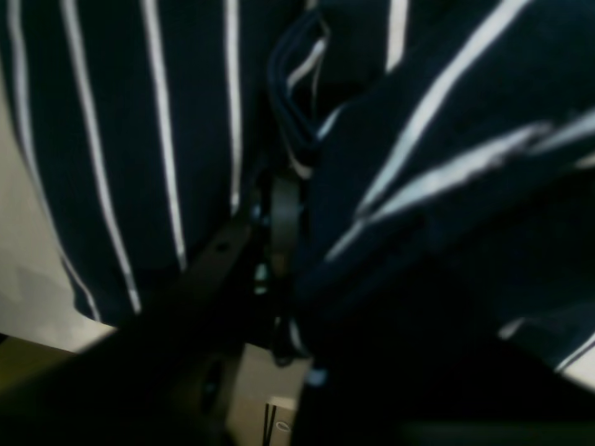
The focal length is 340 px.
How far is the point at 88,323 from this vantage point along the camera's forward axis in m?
0.23

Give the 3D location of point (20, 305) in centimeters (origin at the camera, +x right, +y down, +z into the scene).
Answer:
(-18.7, 5.6, 23.2)

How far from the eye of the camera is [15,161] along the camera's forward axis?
0.607 feet

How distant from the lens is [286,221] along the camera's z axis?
0.314 ft

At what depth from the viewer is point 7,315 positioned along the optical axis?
23.9 cm

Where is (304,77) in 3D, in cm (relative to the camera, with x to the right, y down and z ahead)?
(0.3, -4.9, 11.4)

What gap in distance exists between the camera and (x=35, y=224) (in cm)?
20.0

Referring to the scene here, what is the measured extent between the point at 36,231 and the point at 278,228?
183 mm

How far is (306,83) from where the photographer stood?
115 millimetres

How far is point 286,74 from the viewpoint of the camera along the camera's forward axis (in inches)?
4.44

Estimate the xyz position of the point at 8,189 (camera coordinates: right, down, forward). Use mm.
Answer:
(-162, -19, 194)

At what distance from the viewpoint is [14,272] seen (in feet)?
0.72

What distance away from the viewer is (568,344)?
0.494 ft
